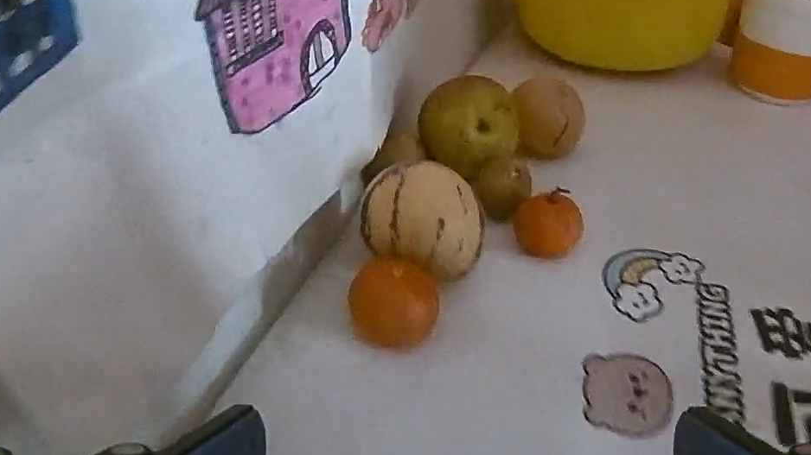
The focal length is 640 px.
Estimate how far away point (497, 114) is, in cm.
30.4
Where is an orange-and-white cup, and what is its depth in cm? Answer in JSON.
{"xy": [788, 17], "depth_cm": 42.1}
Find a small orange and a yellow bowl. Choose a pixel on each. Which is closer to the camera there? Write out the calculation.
Small orange: at (394, 298), depth ≈ 21.9 cm
Yellow bowl: at (605, 17), depth ≈ 42.5 cm
Compare the depths: 21.9 < 42.5
Closer: small orange
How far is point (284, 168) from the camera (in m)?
0.21
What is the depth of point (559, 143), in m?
0.34
